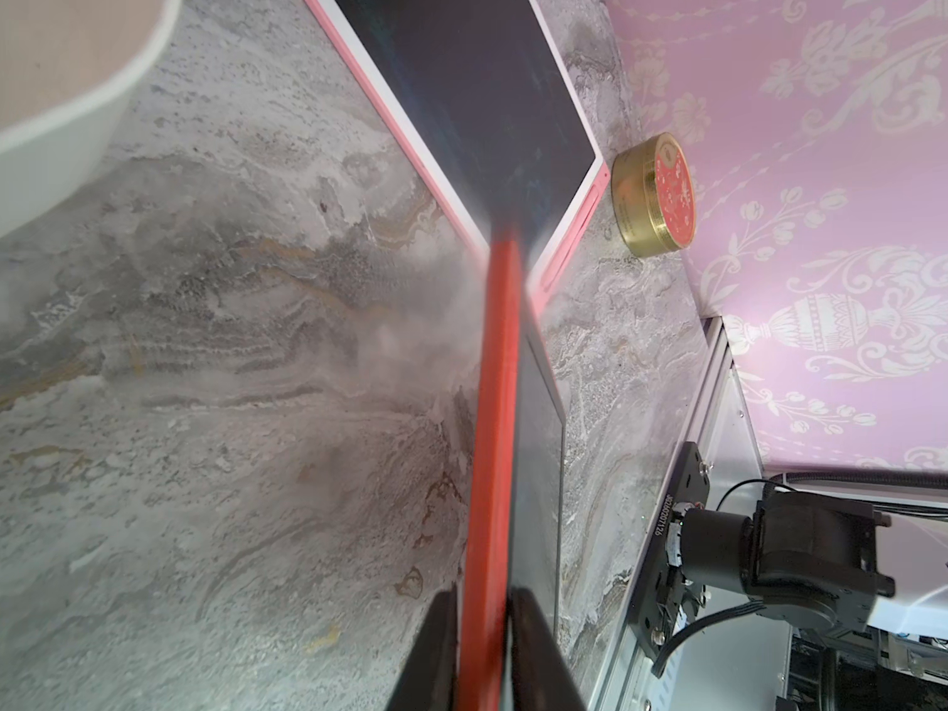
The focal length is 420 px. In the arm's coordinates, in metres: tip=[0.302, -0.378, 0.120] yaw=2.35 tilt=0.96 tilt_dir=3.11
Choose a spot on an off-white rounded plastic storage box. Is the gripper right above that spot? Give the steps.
Off-white rounded plastic storage box: pixel (11, 76)
Going straight down, the gripper lands at: (297, 532)
Gap right in the image ≈ -0.088 m
Gap up in the image ≈ 0.130 m
Image right, in the arm's axes = (cos(yaw), sin(yaw)) = (cos(2.35), sin(2.35)) = (-0.703, 0.711)
Image up, in the arm's axes = (-sin(yaw), cos(yaw)) = (-0.711, -0.703)
Move = gap right × image right + gap up × image up = -0.088 × (-0.703, 0.711) + 0.130 × (-0.711, -0.703) = (-0.031, -0.154) m
Goal = tip + move = (0.302, -0.378) + (-0.031, -0.154) = (0.271, -0.532) m
Distance to move = √((-0.031)² + (-0.154)²) = 0.157 m
Lined up (within 0.02 m)? 0.157 ≥ 0.02, so no
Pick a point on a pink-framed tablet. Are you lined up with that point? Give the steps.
Pink-framed tablet: pixel (459, 71)
Going straight down, the gripper lands at: (297, 532)
Gap right in the image ≈ 0.077 m
Gap up in the image ≈ 0.232 m
Image right, in the arm's axes = (cos(yaw), sin(yaw)) = (cos(2.35), sin(2.35)) = (-0.703, 0.711)
Image up, in the arm's axes = (-sin(yaw), cos(yaw)) = (-0.711, -0.703)
Move = gap right × image right + gap up × image up = 0.077 × (-0.703, 0.711) + 0.232 × (-0.711, -0.703) = (-0.219, -0.108) m
Goal = tip + move = (0.302, -0.378) + (-0.219, -0.108) = (0.083, -0.486) m
Distance to move = √((-0.219)² + (-0.108)²) = 0.244 m
Lined up (within 0.02 m)? 0.244 ≥ 0.02, so no
